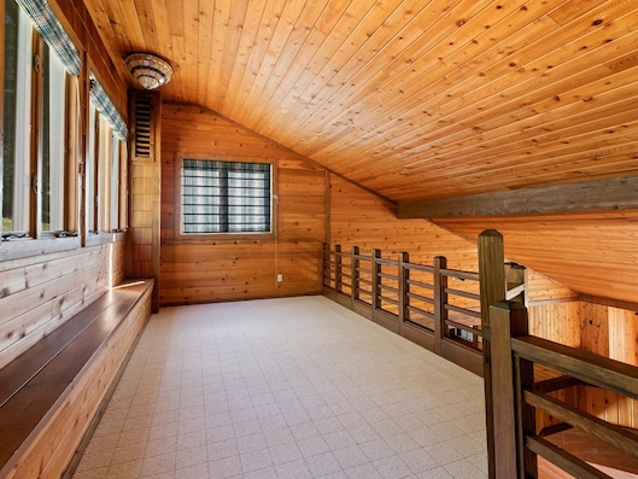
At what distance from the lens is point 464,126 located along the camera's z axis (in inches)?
120

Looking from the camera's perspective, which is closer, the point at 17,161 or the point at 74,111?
the point at 17,161

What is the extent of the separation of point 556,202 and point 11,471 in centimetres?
399

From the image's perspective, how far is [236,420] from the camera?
1957 millimetres

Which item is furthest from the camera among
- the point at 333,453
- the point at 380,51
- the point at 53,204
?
the point at 380,51

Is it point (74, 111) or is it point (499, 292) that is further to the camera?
point (74, 111)

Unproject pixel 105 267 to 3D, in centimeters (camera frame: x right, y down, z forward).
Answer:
(-202, 27, 334)

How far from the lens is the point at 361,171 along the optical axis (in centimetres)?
514

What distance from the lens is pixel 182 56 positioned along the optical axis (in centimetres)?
347

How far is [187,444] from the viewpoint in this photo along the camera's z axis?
68.4 inches

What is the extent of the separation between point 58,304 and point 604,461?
376 cm

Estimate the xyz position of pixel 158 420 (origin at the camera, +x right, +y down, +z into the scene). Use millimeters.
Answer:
(-905, 1025, 1966)

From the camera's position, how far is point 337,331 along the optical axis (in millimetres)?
3627

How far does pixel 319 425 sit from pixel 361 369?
803 millimetres

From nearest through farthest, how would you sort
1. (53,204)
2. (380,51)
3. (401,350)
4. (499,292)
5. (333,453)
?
(499,292)
(333,453)
(53,204)
(380,51)
(401,350)

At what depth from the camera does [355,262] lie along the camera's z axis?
4.52 m

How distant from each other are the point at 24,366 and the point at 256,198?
3967 mm

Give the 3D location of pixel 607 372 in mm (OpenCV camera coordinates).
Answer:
(687, 316, 803)

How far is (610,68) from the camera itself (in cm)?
194

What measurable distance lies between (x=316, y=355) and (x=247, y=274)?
8.38ft

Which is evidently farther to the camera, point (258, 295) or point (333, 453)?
point (258, 295)

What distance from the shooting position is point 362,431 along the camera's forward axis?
5.99 ft

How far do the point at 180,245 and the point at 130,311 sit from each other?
7.37 feet
